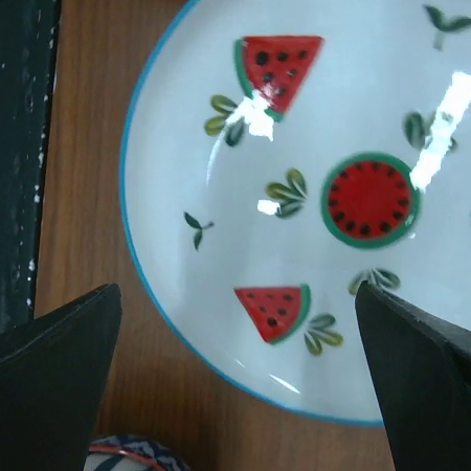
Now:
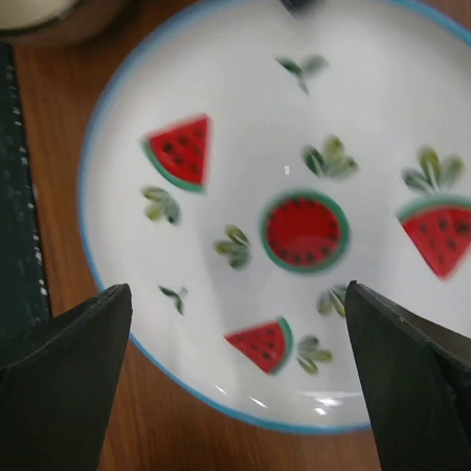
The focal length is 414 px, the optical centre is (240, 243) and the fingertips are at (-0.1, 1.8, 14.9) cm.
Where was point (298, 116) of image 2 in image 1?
[419, 75]
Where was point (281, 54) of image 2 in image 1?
[430, 2]
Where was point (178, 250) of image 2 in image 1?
[223, 178]
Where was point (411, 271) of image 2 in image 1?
[462, 274]
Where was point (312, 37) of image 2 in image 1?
out of view
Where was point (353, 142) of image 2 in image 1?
[464, 123]
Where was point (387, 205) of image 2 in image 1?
[468, 200]
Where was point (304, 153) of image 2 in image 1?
[407, 117]
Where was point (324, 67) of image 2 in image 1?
out of view
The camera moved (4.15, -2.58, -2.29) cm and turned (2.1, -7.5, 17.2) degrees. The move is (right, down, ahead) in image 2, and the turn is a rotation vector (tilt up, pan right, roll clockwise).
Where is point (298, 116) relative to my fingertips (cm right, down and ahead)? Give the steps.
Match in image 1: (419, 75)
Lens distortion: small
Without the rotation = (419, 75) rotated by (-2.1, 7.5, -17.2) degrees = (423, 28)
Disparity in x = 423 - 298 = 125 px
Pixels from centre = 423 - 240 = 183 px
Depth = (focal length · move right - pixels from centre · move ahead) / disparity = (414 · 4.15 - 183 · (-2.29)) / 125 = (1718.1 - (-419.07)) / 125 = 2137.17 / 125 = 17.1 cm
Right of the camera = (x - centre x) · depth / focal length = (298 - 240) · 17.1 / 414 = 2.4 cm
Down from the camera = (y - centre y) · depth / focal length = (116 - 243) · 17.1 / 414 = -5.2 cm
From the fingertips = (right, down, depth) - fingertips = (2.4, -5.2, 17.1) - (-0.1, 1.8, 14.9) = (2.5, -7.0, 2.2) cm
Would the fingertips close on that exact spot? no
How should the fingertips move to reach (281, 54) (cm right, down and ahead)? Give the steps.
Match in image 1: (430, 2)
Lens distortion: small
Without the rotation = (430, 2) rotated by (-2.1, 7.5, -17.2) degrees = (411, -46)
Disparity in x = 411 - 281 = 130 px
Pixels from centre = 411 - 240 = 171 px
Depth = (focal length · move right - pixels from centre · move ahead) / disparity = (414 · 4.15 - 171 · (-2.29)) / 130 = (1718.1 - (-391.59)) / 130 = 2109.69 / 130 = 16.2 cm
Right of the camera = (x - centre x) · depth / focal length = (281 - 240) · 16.2 / 414 = 1.6 cm
Down from the camera = (y - centre y) · depth / focal length = (54 - 243) · 16.2 / 414 = -7.4 cm
From the fingertips = (right, down, depth) - fingertips = (1.6, -7.4, 16.2) - (-0.1, 1.8, 14.9) = (1.7, -9.2, 1.3) cm
Would the fingertips close on that exact spot? no
